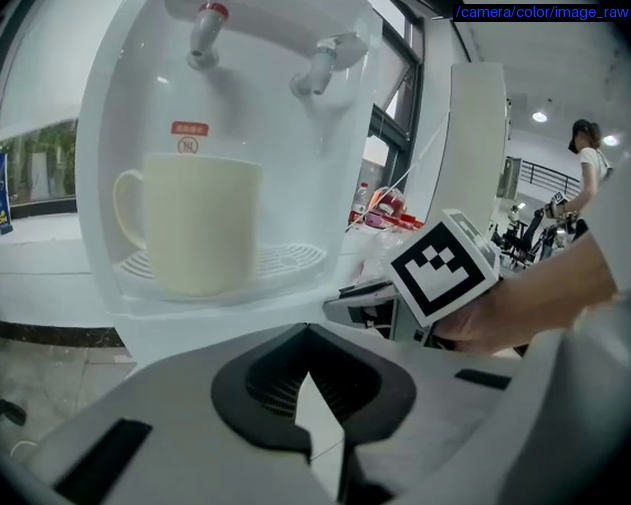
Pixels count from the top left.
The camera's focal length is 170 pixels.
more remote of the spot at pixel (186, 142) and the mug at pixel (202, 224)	the spot at pixel (186, 142)
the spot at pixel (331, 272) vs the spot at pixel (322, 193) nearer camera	the spot at pixel (322, 193)
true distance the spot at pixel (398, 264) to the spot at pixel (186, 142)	21.8 centimetres
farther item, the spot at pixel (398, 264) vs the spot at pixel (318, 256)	the spot at pixel (318, 256)
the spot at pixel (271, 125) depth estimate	14.7 centimetres
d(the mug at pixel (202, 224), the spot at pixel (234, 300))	11.9 centimetres
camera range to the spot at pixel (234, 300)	17.1 centimetres
